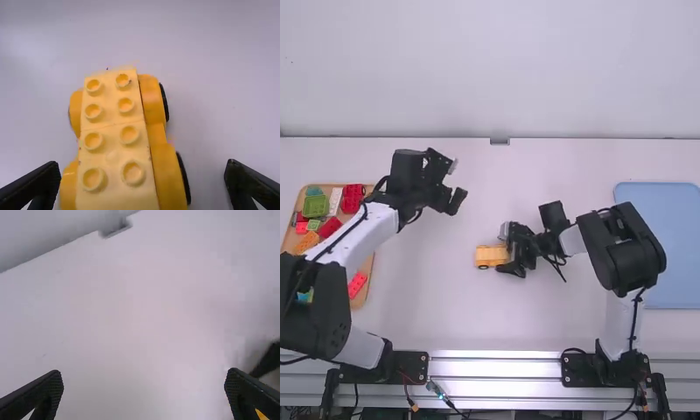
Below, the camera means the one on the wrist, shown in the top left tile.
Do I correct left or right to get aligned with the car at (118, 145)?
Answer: Left.
